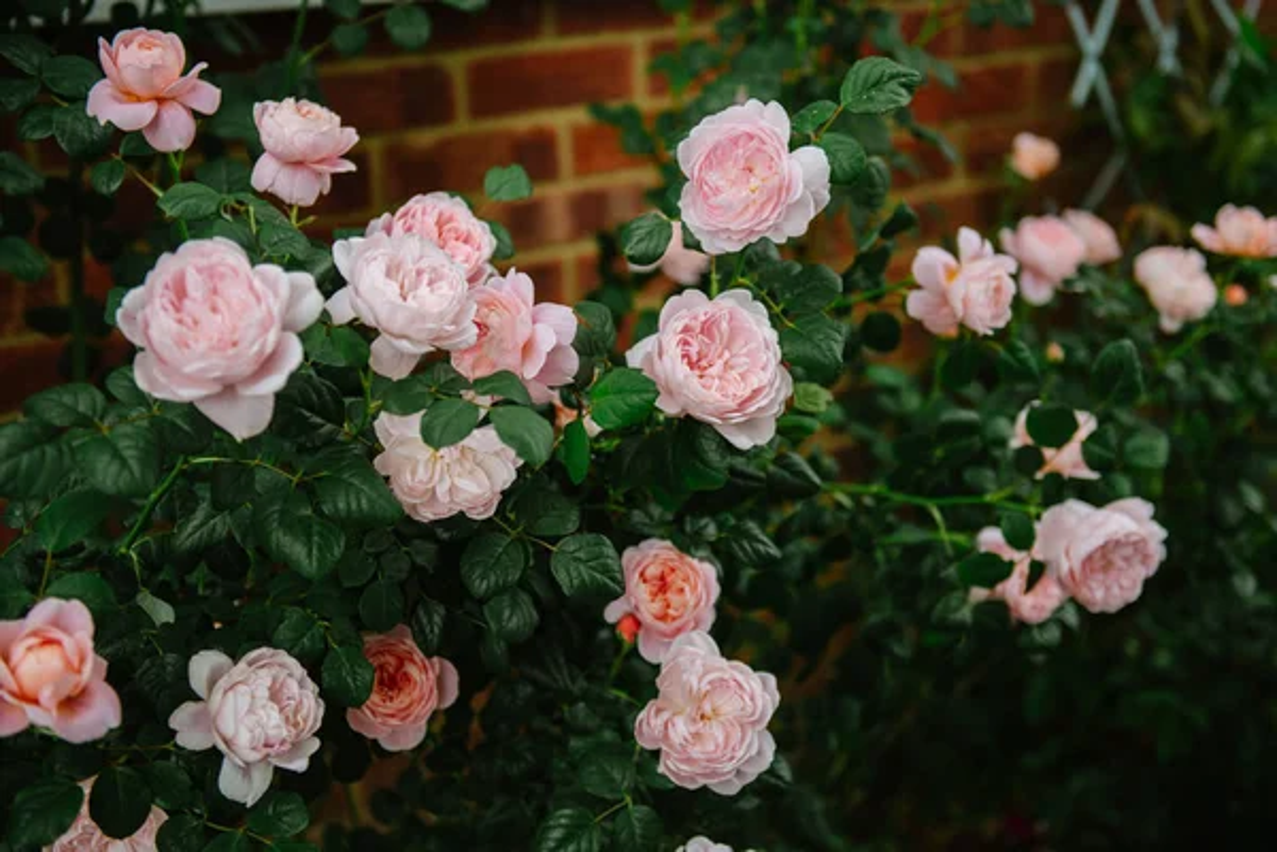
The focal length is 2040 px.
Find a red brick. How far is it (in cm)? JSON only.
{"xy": [550, 79], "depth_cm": 259.8}
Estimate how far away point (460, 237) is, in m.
1.725
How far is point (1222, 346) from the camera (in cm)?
250.7
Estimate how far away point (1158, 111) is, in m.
3.094
